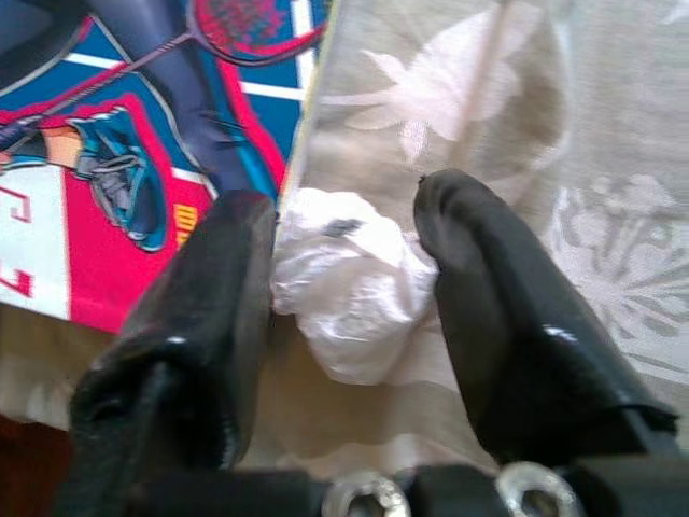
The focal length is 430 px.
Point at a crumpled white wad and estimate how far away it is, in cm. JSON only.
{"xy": [351, 281], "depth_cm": 9.7}
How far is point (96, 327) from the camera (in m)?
0.119
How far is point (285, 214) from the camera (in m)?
0.112
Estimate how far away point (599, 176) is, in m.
0.119
